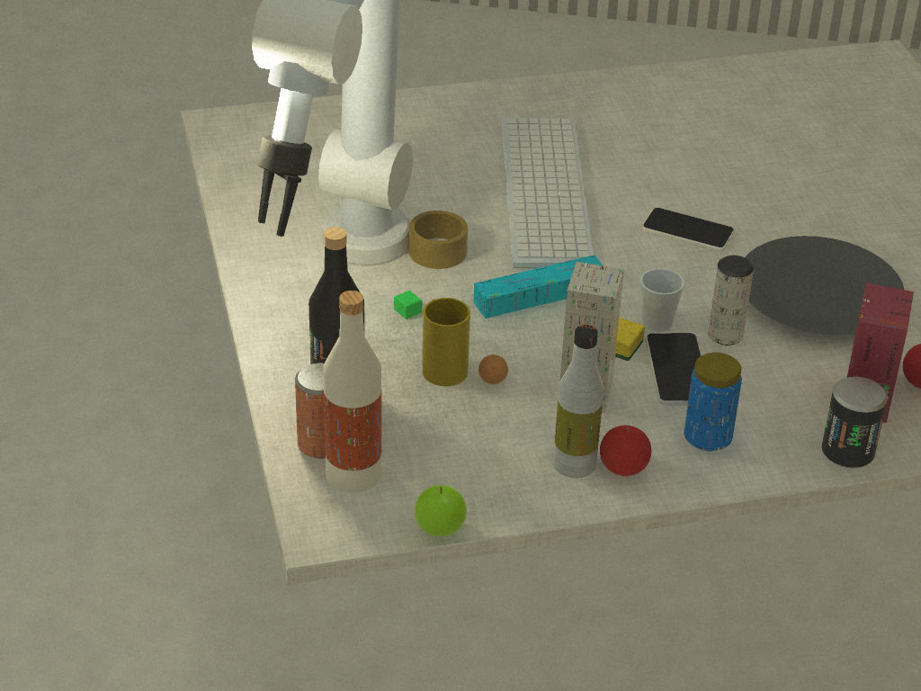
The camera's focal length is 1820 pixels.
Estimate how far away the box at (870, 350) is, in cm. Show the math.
True size ≈ 6.6 cm
Edges: (852, 347), (900, 357)
Apparent size = √((900 - 852)² + (357 - 347)²) = 49 px
Distance from the camera = focal length · true size / apparent size = 1820 · 6.6 / 49 = 245.1 cm
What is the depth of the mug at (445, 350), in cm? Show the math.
True size ≈ 12.6 cm
Edges: (445, 385), (446, 298)
Apparent size = √((446 - 445)² + (385 - 298)²) = 87 px
Distance from the camera = focal length · true size / apparent size = 1820 · 12.6 / 87 = 263.6 cm
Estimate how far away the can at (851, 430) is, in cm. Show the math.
True size ≈ 12.5 cm
Edges: (844, 466), (863, 378)
Apparent size = √((863 - 844)² + (466 - 378)²) = 90 px
Distance from the camera = focal length · true size / apparent size = 1820 · 12.5 / 90 = 252.8 cm
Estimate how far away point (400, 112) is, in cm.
322.5
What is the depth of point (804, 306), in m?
2.802
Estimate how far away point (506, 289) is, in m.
2.760
